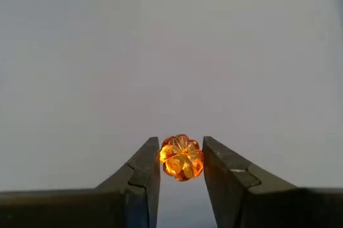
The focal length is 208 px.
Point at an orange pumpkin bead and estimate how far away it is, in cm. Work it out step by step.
Location: (181, 157)
Endpoints: (181, 134), (181, 180)
Apparent span = 180 - 134 = 46 px
True span: about 2.1 cm
Distance = focal length * true span / apparent span = 208 * 2.1 / 46 = 9.5 cm
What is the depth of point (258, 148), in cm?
22.1
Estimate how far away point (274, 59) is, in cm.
24.9
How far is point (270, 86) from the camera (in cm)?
24.0
